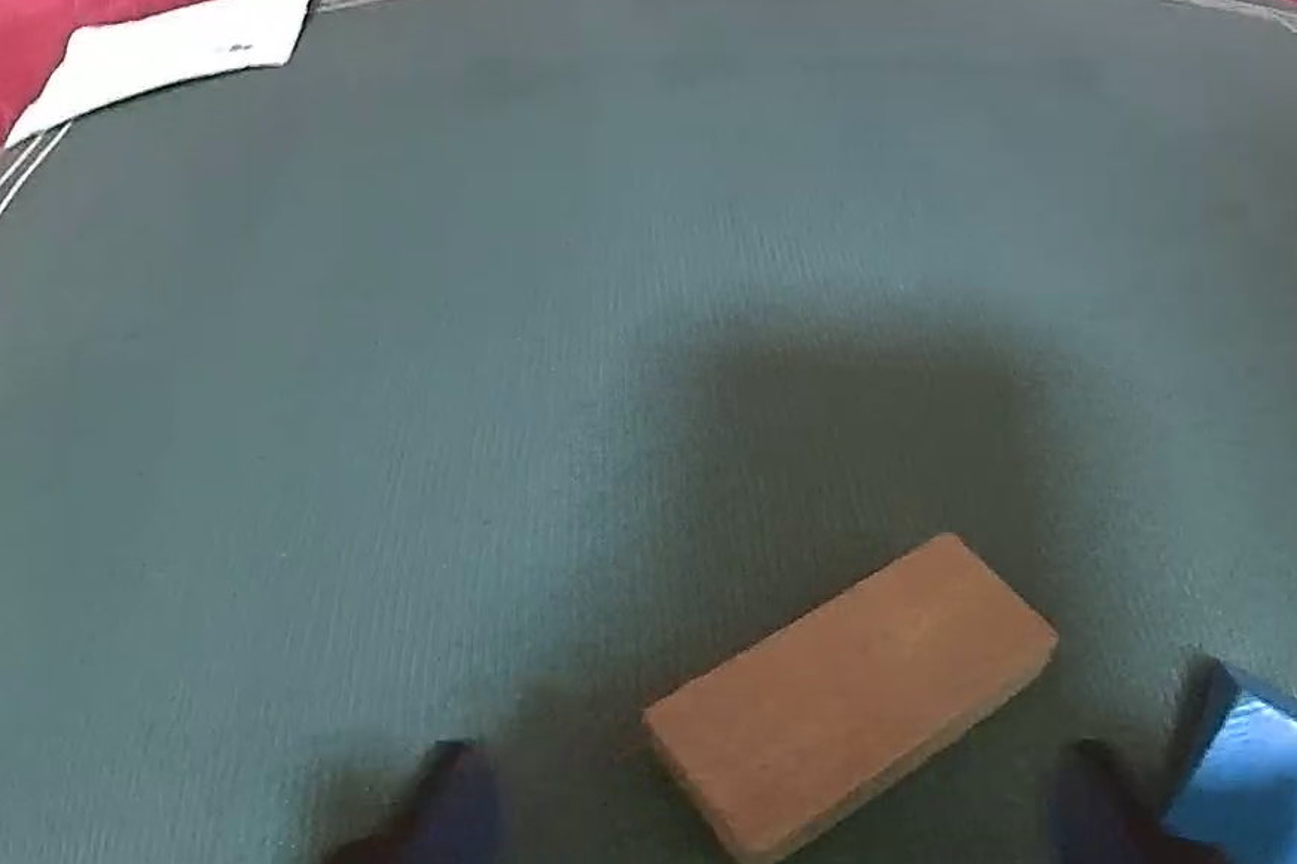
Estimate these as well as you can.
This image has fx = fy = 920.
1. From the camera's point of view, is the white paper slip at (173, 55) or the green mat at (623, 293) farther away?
the white paper slip
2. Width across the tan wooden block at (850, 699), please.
about 2.8 centimetres
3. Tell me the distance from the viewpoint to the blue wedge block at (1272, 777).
about 12.6 centimetres
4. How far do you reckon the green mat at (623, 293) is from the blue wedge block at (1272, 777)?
about 16.8 centimetres
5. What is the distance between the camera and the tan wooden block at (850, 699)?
about 12.8 centimetres
